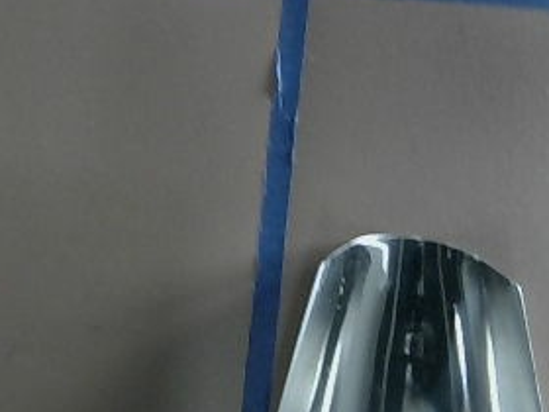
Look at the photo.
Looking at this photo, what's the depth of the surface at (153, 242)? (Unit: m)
0.341 metres.

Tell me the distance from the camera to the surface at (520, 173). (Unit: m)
0.344 metres.

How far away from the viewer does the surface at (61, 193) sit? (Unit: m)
0.341 metres.

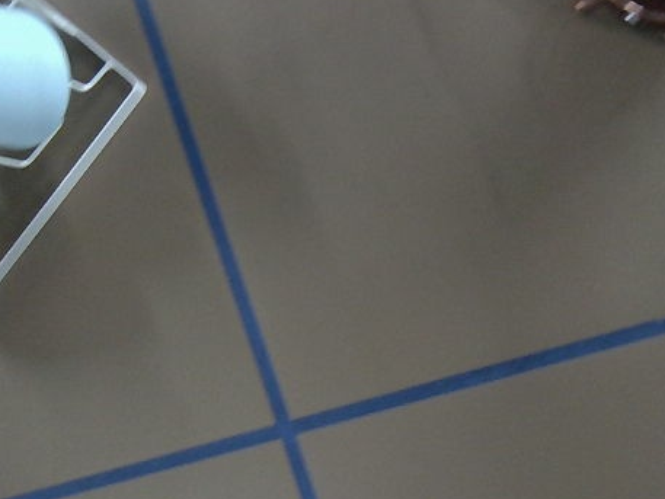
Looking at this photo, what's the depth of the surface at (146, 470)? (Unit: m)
0.433 metres.

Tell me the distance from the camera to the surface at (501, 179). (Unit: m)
0.403 metres.

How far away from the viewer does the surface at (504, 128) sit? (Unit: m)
0.403 metres.

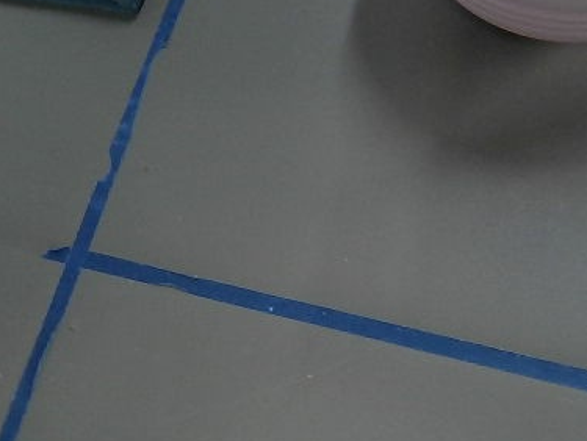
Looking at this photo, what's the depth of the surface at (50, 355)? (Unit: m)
0.388 metres.

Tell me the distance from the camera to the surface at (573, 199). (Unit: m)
0.361 metres.

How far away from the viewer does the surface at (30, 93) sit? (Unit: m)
0.448 metres.

